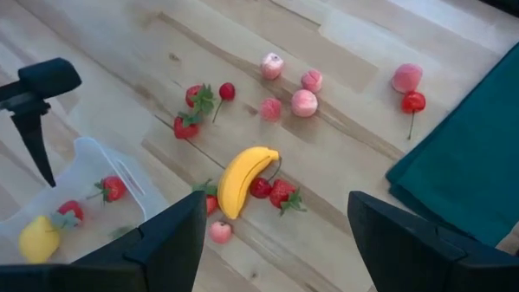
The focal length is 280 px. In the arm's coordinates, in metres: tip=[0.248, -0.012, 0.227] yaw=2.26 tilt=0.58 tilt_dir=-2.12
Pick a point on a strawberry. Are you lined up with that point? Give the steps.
Strawberry: pixel (286, 199)
Going straight down, the gripper lands at: (310, 206)
Gap right in the picture ≈ -0.026 m
Gap up in the picture ≈ 0.008 m
Picture right, in the arm's axes = (cos(yaw), sin(yaw)) = (cos(2.26), sin(2.26)) = (-0.636, 0.772)
Picture up, in the arm's axes = (-sin(yaw), cos(yaw)) = (-0.772, -0.636)
Move = gap right × picture right + gap up × picture up = -0.026 × (-0.636, 0.772) + 0.008 × (-0.772, -0.636) = (0.010, -0.025) m
Target = tip + move = (0.248, -0.012) + (0.010, -0.025) = (0.258, -0.037) m
Distance to move = √(0.010² + (-0.025)²) = 0.027 m
Lined up (within 0.02 m)? 0.027 ≥ 0.02, so no
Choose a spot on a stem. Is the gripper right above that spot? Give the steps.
Stem: pixel (272, 177)
Going straight down, the gripper lands at: (310, 206)
Gap right in the picture ≈ -0.045 m
Gap up in the picture ≈ 0.036 m
Picture right, in the arm's axes = (cos(yaw), sin(yaw)) = (cos(2.26), sin(2.26)) = (-0.636, 0.772)
Picture up, in the arm's axes = (-sin(yaw), cos(yaw)) = (-0.772, -0.636)
Move = gap right × picture right + gap up × picture up = -0.045 × (-0.636, 0.772) + 0.036 × (-0.772, -0.636) = (0.001, -0.058) m
Target = tip + move = (0.248, -0.012) + (0.001, -0.058) = (0.249, -0.070) m
Distance to move = √(0.001² + (-0.058)²) = 0.058 m
Lined up (within 0.02 m)? 0.058 ≥ 0.02, so no
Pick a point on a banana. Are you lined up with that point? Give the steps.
Banana: pixel (251, 161)
Going straight down, the gripper lands at: (310, 206)
Gap right in the picture ≈ -0.065 m
Gap up in the picture ≈ 0.051 m
Picture right, in the arm's axes = (cos(yaw), sin(yaw)) = (cos(2.26), sin(2.26)) = (-0.636, 0.772)
Picture up, in the arm's axes = (-sin(yaw), cos(yaw)) = (-0.772, -0.636)
Move = gap right × picture right + gap up × picture up = -0.065 × (-0.636, 0.772) + 0.051 × (-0.772, -0.636) = (0.002, -0.083) m
Target = tip + move = (0.248, -0.012) + (0.002, -0.083) = (0.250, -0.095) m
Distance to move = √(0.002² + (-0.083)²) = 0.083 m
Lined up (within 0.02 m)? 0.083 ≥ 0.02, so no
